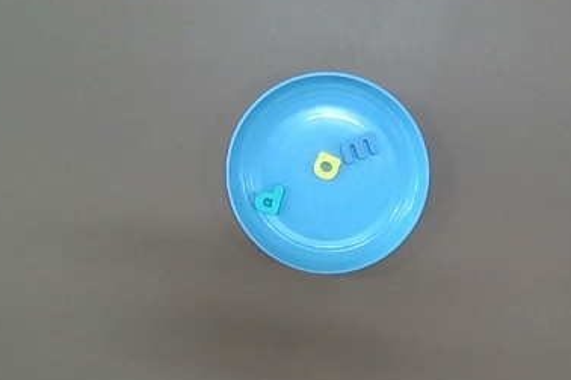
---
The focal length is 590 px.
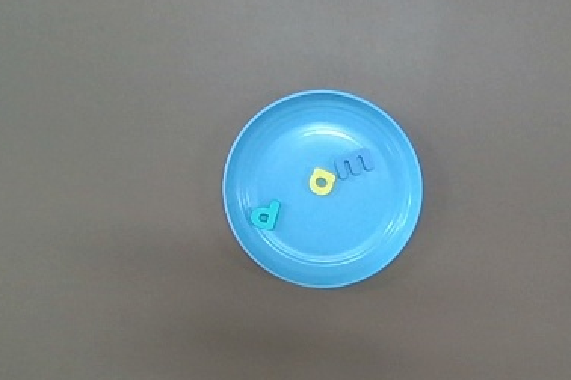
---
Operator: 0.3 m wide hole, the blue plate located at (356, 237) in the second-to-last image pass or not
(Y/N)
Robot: Y
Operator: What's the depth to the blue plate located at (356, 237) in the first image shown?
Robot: Roughly 0.598 m
